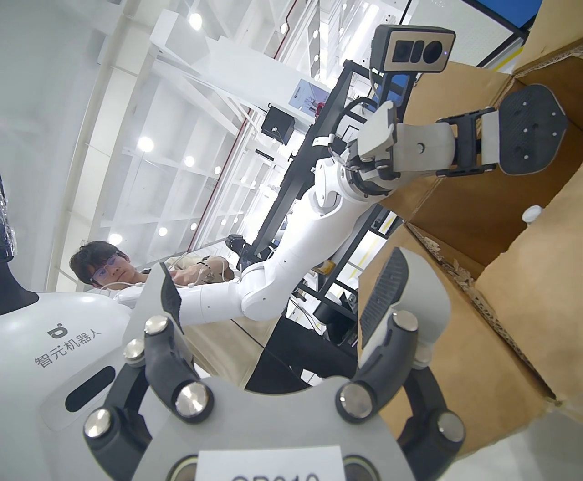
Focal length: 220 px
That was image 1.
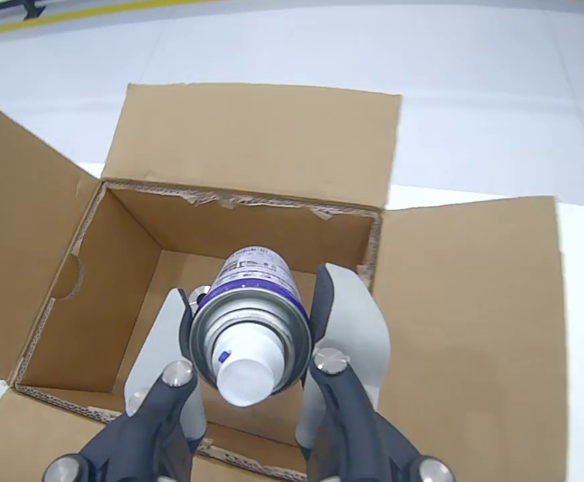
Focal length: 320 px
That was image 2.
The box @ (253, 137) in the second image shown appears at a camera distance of 335 mm.
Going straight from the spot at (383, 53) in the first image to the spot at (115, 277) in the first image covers 1371 mm.
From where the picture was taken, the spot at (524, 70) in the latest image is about 1499 mm away.
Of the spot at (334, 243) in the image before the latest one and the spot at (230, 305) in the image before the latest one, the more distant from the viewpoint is the spot at (230, 305) in the image before the latest one.
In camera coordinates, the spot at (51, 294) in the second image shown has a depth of 292 mm.
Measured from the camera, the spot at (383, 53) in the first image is 179 mm away.
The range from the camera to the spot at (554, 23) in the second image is 1645 mm.
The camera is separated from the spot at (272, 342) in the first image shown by 893 mm.
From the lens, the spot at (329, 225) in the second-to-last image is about 354 mm away.
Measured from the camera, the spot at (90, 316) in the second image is 340 mm away.
